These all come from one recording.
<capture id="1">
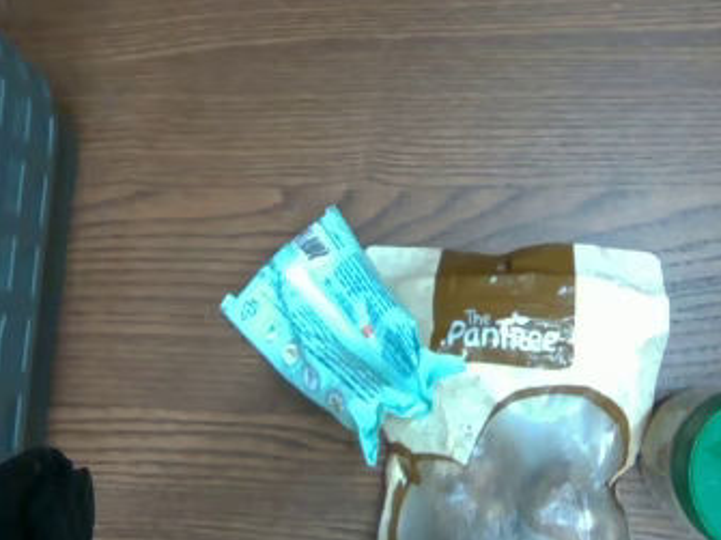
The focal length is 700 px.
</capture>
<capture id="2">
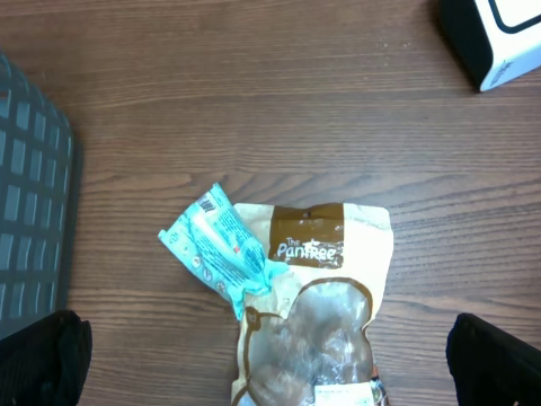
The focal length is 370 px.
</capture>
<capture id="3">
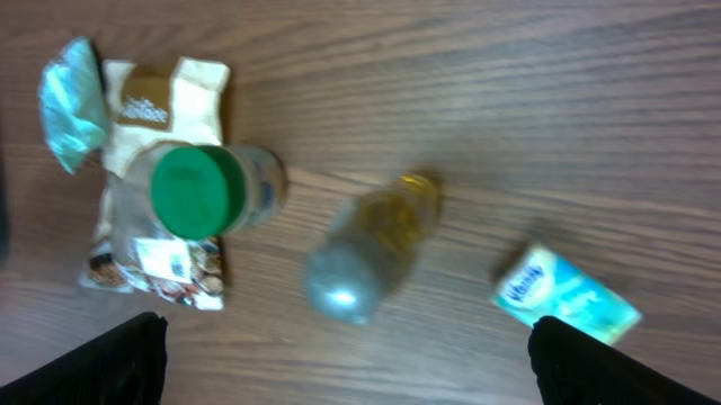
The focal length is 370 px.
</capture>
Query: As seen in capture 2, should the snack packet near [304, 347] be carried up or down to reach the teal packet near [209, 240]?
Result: up
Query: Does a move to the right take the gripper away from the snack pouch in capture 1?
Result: nope
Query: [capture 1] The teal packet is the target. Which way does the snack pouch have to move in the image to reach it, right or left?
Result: left
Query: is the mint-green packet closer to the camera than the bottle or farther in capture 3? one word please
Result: farther
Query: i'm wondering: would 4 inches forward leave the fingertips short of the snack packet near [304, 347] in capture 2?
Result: yep
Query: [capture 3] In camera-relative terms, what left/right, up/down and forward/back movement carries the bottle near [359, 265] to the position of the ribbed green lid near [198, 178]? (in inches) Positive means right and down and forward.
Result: -4.2, -1.5, 4.4
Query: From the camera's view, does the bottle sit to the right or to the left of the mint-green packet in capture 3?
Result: left
